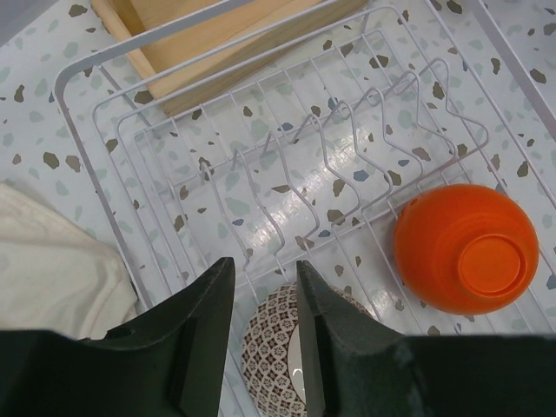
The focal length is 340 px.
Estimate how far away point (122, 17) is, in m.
0.315
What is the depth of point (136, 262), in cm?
32.5
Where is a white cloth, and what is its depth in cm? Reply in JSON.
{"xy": [64, 282], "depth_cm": 28.9}
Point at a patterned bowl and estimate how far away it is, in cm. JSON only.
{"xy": [271, 356], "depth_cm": 23.1}
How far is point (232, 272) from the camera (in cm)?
14.3
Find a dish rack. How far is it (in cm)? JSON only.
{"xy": [300, 164], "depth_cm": 34.4}
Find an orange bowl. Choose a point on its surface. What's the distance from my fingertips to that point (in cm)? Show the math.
Where the fingertips would meet: at (264, 267), depth ≈ 14.8 cm
Orange bowl: at (466, 243), depth ≈ 24.2 cm
Ahead = object depth - fingertip depth = 24.2 - 14.8 = 9.4 cm
Right of the fingertips ≈ 14.0 cm
Down from the fingertips ≈ -0.1 cm
Straight-line distance = √(ahead² + right² + down²) = √(9.4² + 14.0² + (-0.1)²) = 16.9 cm
